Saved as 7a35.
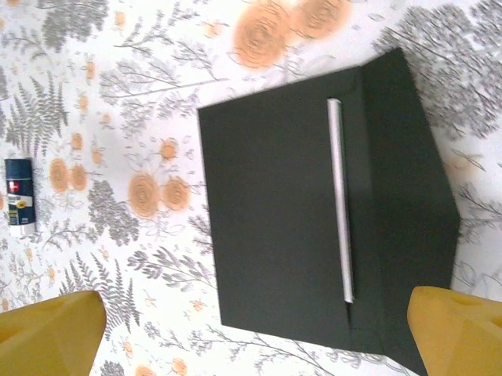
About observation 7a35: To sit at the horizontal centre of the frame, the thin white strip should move left.
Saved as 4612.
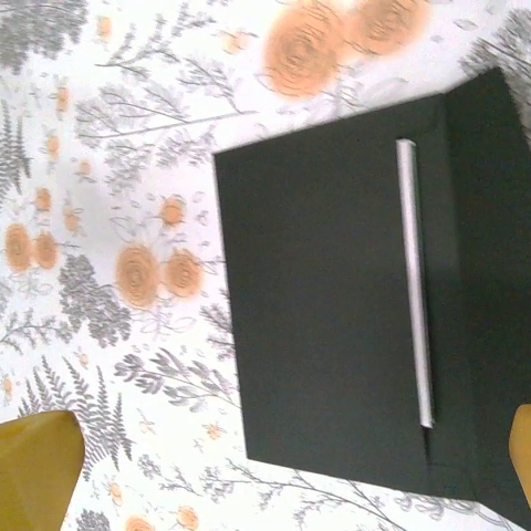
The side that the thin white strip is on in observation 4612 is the right.
